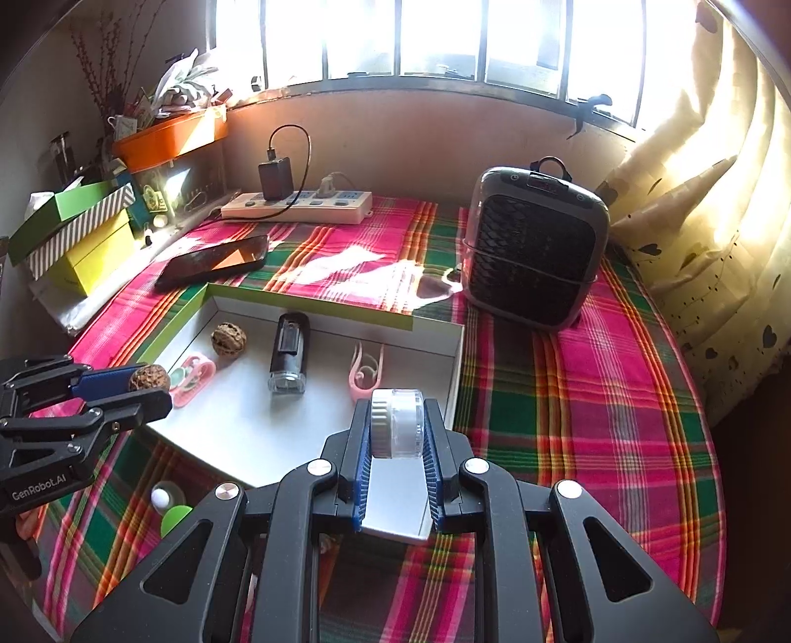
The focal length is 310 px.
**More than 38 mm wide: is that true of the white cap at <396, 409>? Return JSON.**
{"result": false}

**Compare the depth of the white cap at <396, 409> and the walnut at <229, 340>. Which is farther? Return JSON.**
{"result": "walnut"}

